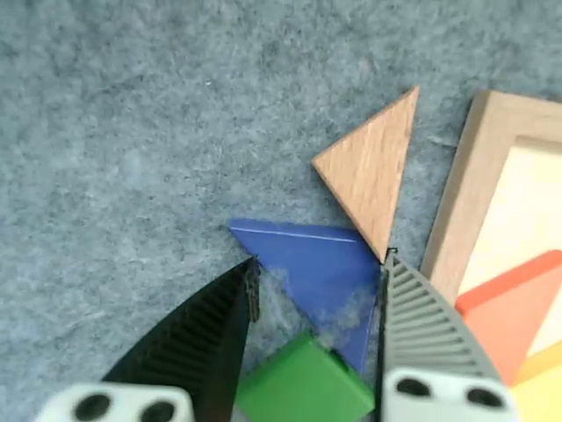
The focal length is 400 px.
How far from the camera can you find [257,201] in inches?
4.73

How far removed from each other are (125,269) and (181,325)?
4.2cm

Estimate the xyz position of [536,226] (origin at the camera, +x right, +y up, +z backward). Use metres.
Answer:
(0.077, -0.004, -0.120)

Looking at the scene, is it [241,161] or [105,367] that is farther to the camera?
[105,367]

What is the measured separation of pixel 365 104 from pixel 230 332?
7.2cm

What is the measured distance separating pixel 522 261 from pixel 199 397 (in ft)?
0.340

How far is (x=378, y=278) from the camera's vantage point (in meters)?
0.120

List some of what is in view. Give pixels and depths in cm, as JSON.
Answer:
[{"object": "dark blue triangle", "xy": [303, 246], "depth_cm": 12.1}, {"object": "wooden triangle", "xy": [369, 171], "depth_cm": 10.8}]

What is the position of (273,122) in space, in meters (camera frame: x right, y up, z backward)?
(-0.002, 0.025, -0.113)

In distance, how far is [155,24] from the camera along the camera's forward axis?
106 millimetres

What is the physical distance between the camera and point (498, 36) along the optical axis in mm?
106

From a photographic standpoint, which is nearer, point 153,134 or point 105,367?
point 153,134

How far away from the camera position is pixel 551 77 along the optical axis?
4.29 inches

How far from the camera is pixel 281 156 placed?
0.381 feet

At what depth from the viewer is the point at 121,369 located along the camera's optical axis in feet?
0.265

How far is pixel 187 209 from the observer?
0.396 ft

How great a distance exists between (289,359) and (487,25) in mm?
112

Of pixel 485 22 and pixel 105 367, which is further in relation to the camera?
pixel 105 367
